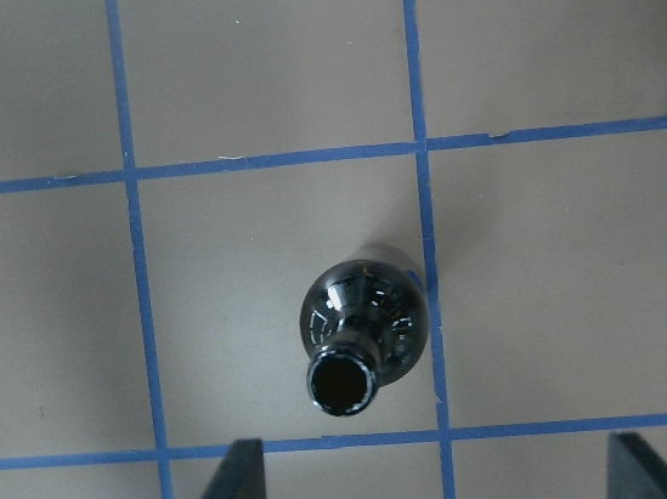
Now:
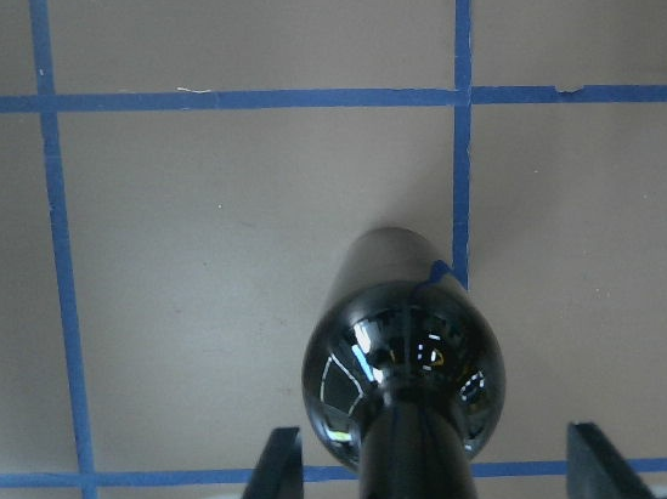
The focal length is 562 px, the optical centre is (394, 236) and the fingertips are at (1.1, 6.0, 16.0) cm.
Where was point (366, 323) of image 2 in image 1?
[335, 285]
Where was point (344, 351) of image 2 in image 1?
[321, 305]
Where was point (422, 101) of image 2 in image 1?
[391, 152]
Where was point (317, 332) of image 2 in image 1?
[306, 299]
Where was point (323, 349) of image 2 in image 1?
[309, 309]
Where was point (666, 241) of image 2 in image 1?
[588, 241]
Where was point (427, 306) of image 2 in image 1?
[378, 275]
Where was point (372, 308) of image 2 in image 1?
[340, 277]
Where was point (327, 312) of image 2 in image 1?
[311, 286]
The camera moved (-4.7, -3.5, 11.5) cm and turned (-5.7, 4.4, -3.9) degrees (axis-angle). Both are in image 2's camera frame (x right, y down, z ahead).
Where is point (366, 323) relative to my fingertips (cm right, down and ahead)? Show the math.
In image 1: (335, 285)
Lens distortion: small
With the camera's turn undone = (335, 285) rotated by (5.7, -4.4, 3.9) degrees = (290, 224)
Disparity in y = 224 − 323 = -99 px
Pixels from centre = 224 − 236 = -12 px
Depth = (focal length × move down − pixels from centre × move ahead) ÷ disparity = (562 × (-3.5) − (-12) × 11.5) ÷ (-99) = (-1967 − (-138)) ÷ (-99) = -1829 ÷ (-99) = 18.5 cm
Right of the camera = (x − centre x) × depth ÷ focal length = (366 − 394) × 18.5 ÷ 562 = -0.9 cm
Down from the camera = (y − centre y) × depth ÷ focal length = (323 − 236) × 18.5 ÷ 562 = 2.9 cm
Offset = (right, down, depth) − fingertips = (-0.9, 2.9, 18.5) − (1.1, 6.0, 16.0) = (-2.0, -3.1, 2.5) cm
Between the fingers? no
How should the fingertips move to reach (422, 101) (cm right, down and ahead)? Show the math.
In image 1: (391, 152)
Lens distortion: small
With the camera's turn undone = (391, 152) rotated by (5.7, -4.4, 3.9) degrees = (355, 92)
Disparity in x = 355 − 422 = -67 px
Pixels from centre = 355 − 394 = -39 px
Depth = (focal length × move right − pixels from centre × move ahead) ÷ disparity = (562 × (-4.7) − (-39) × 11.5) ÷ (-67) = (-2641.4 − (-448.5)) ÷ (-67) = -2192.9 ÷ (-67) = 32.7 cm
Right of the camera = (x − centre x) × depth ÷ focal length = (422 − 394) × 32.7 ÷ 562 = 1.6 cm
Down from the camera = (y − centre y) × depth ÷ focal length = (101 − 236) × 32.7 ÷ 562 = -7.9 cm
Offset = (right, down, depth) − fingertips = (1.6, -7.9, 32.7) − (1.1, 6.0, 16.0) = (0.5, -13.9, 16.7) cm
Between the fingers? no
